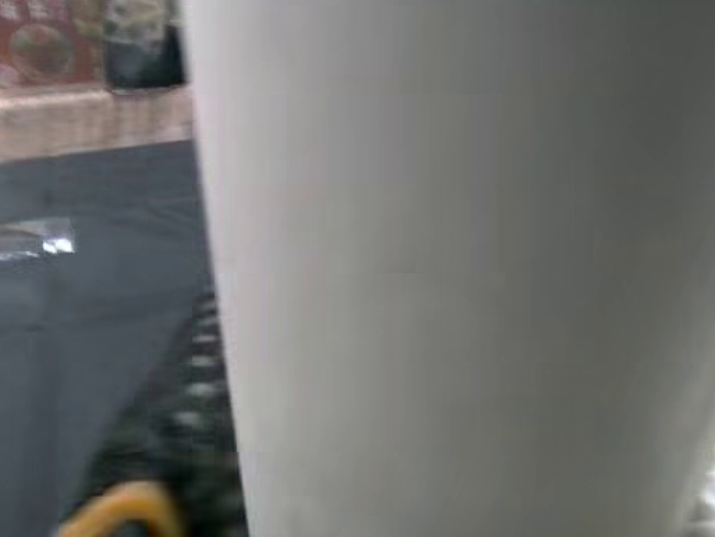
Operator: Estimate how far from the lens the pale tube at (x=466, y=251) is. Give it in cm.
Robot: 4.1 centimeters
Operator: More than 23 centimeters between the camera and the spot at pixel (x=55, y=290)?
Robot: yes
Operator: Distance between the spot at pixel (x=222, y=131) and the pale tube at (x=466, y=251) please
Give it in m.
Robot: 0.024 meters
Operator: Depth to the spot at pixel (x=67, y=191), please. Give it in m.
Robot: 0.511 meters
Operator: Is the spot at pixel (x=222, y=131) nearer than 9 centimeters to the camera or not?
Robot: yes
